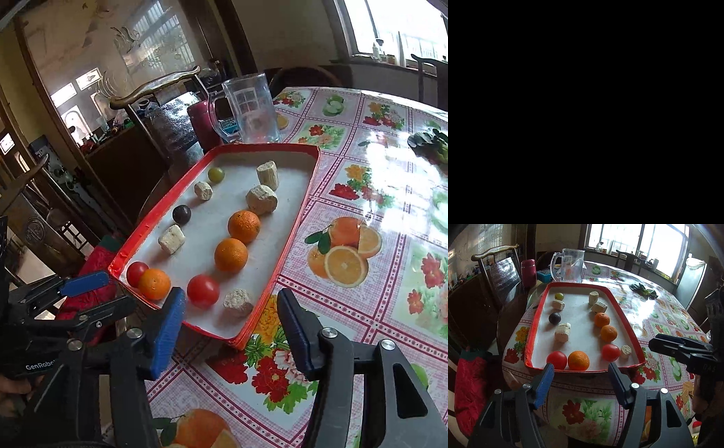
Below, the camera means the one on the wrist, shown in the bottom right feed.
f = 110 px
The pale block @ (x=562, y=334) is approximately one inch in width.
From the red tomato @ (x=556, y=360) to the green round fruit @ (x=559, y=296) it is eight inches.
